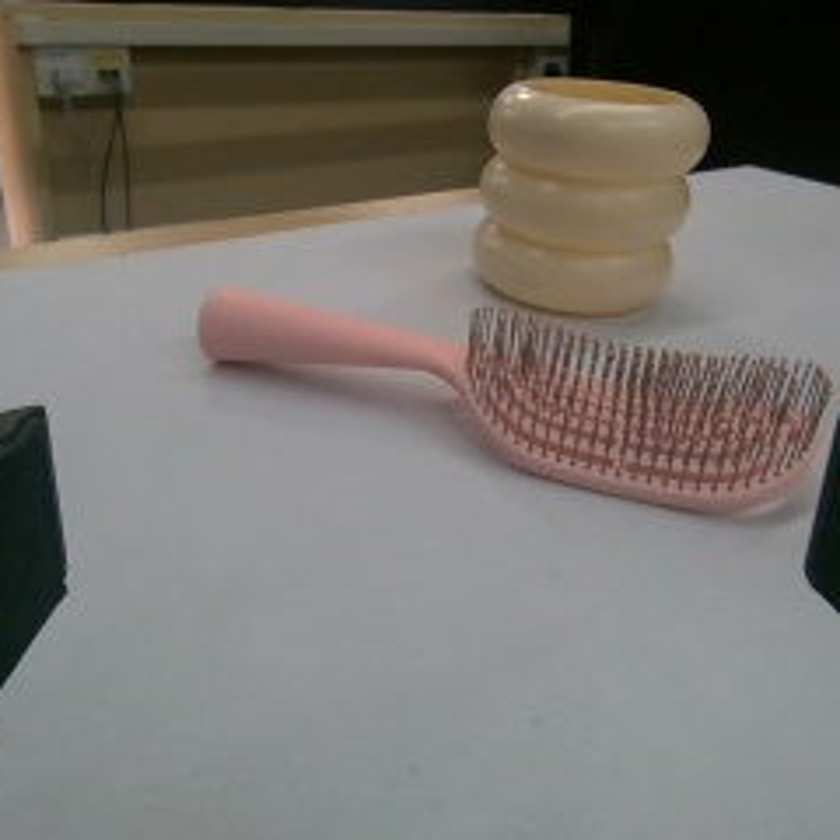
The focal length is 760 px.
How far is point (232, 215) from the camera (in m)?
1.646
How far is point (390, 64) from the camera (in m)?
1.628
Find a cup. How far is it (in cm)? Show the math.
Location: (593, 194)
Endpoints: (479, 182), (688, 210)
Size in the image = sqrt((688 - 479)^2 + (210 - 182)^2) = 211 px
Physical size: about 10.0 cm
Depth = focal length * physical size / size in the image = 760 * 10.0 / 211 = 36.0 cm
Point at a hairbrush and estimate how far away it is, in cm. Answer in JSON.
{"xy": [593, 400], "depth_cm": 26.0}
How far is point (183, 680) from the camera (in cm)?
17.7
